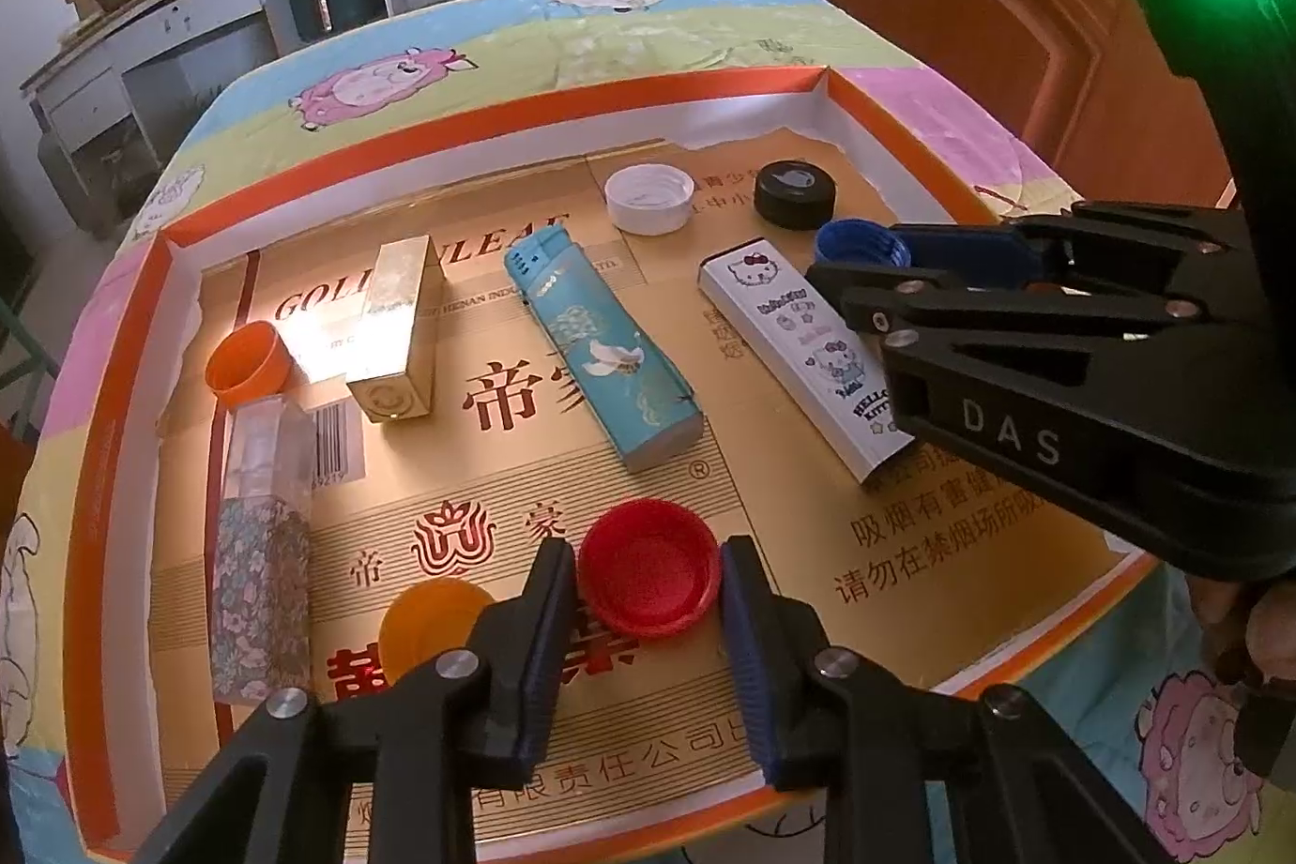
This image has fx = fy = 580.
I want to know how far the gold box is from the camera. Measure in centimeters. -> About 13.5 cm
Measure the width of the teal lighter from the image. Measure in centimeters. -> About 2.1 cm
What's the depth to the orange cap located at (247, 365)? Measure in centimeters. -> About 15.6 cm
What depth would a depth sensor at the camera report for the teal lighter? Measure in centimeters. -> About 13.8 cm
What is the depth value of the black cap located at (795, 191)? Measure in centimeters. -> About 18.7 cm
